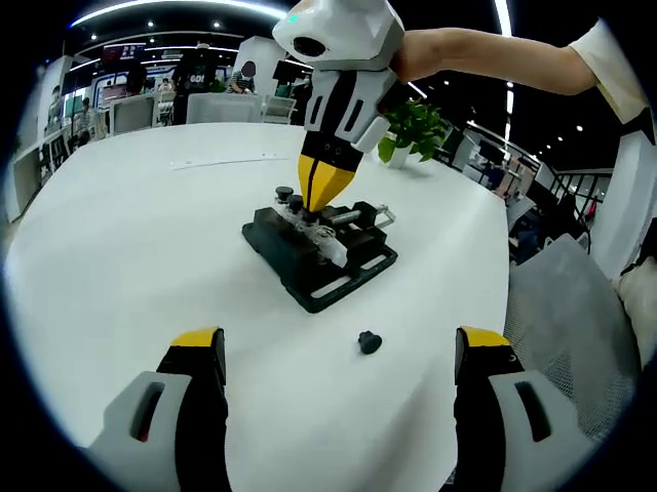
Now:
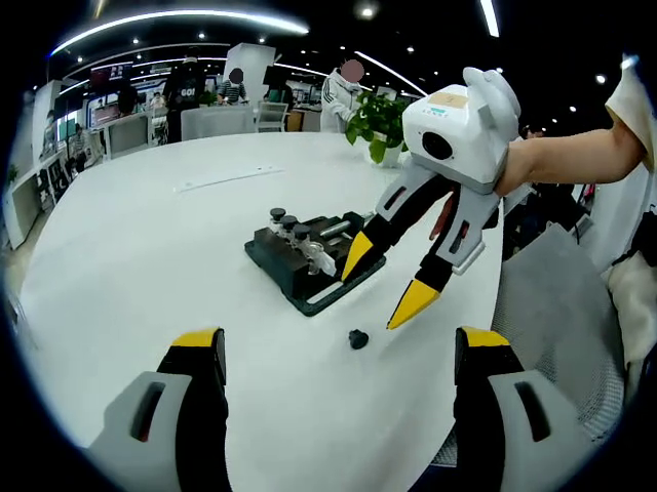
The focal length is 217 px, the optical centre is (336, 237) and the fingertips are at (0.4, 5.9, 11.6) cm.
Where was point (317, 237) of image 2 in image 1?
[327, 222]
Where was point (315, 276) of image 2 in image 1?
[322, 266]
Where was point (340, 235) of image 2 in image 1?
[347, 226]
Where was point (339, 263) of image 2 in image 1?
[350, 254]
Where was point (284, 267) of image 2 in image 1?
[288, 252]
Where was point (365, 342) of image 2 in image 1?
[378, 346]
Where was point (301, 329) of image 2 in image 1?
[305, 326]
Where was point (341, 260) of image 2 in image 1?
[352, 251]
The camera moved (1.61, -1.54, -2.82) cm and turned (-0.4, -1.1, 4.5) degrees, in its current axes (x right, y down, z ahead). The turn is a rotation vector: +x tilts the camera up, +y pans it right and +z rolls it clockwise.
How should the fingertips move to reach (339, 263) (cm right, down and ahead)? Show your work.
In image 1: (350, 254)
Lens distortion: small
With the camera's turn undone = (350, 254) rotated by (0.4, 1.1, -4.5) degrees = (355, 251)
Shift in x = 355 - 339 = 16 px
Pixels from centre = 355 - 336 = 19 px
Depth = (focal length * move right - pixels from centre * move ahead) / shift = (217 * 1.61 - 19 * (-2.82)) / 16 = (349.37 - (-53.58)) / 16 = 402.95 / 16 = 25.2 cm
Right of the camera = (x - centre x) * depth / focal length = (339 - 336) * 25.2 / 217 = 0.3 cm
Down from the camera = (y - centre y) * depth / focal length = (263 - 237) * 25.2 / 217 = 3.0 cm
From the fingertips = (right, down, depth) - fingertips = (0.3, 3.0, 25.2) - (0.4, 5.9, 11.6) = (-0.1, -2.9, 13.6) cm
Between the fingers? no
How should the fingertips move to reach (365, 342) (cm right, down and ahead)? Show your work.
In image 1: (378, 346)
Lens distortion: small
With the camera's turn undone = (378, 346) rotated by (0.4, 1.1, -4.5) degrees = (391, 341)
Shift in x = 391 - 365 = 26 px
Pixels from centre = 391 - 336 = 55 px
Depth = (focal length * move right - pixels from centre * move ahead) / shift = (217 * 1.61 - 55 * (-2.82)) / 26 = (349.37 - (-155.1)) / 26 = 504.47 / 26 = 19.4 cm
Right of the camera: about 2.8 cm
Down from the camera: about 10.3 cm
From the fingertips = (right, down, depth) - fingertips = (2.8, 10.3, 19.4) - (0.4, 5.9, 11.6) = (2.4, 4.4, 7.8) cm
Between the fingers? no
